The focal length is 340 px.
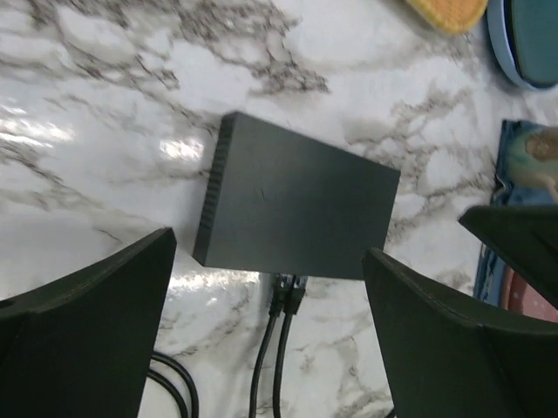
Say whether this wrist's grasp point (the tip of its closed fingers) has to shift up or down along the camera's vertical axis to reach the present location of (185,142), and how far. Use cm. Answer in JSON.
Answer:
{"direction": "up", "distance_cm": 6.5}

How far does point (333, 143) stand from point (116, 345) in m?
0.23

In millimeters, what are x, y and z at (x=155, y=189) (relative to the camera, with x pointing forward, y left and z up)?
(214, 79, 15)

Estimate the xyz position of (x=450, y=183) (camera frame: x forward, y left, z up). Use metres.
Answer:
(0.375, -0.187, 0.033)

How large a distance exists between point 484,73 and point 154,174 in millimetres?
377

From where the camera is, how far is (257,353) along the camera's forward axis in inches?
10.68

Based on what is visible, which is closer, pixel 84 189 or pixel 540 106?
pixel 84 189

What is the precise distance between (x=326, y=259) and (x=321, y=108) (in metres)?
0.12

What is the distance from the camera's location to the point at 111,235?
205 millimetres

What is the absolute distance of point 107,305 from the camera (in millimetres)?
95

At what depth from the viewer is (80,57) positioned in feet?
0.61

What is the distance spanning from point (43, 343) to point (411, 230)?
1.104 feet

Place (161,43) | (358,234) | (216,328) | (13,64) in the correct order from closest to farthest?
1. (13,64)
2. (161,43)
3. (216,328)
4. (358,234)

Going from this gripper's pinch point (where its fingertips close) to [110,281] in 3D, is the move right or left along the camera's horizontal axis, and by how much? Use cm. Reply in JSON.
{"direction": "left", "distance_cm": 4.4}

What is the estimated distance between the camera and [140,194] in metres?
0.21

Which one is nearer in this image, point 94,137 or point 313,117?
point 94,137

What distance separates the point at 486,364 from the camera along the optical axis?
6.1 cm

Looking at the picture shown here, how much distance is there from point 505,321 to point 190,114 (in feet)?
0.67

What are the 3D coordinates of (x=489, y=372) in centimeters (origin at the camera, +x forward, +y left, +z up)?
(6.0, -3.7, -2.8)

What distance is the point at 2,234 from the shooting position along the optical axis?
0.581ft

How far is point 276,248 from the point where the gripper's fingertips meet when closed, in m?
0.09

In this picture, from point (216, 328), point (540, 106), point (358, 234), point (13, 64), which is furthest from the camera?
point (540, 106)

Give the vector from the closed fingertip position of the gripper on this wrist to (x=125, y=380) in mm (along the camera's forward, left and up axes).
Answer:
(-44, 42, -33)

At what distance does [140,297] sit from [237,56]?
0.18m

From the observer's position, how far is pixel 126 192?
0.676 ft

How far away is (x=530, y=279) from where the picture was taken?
19.6 cm
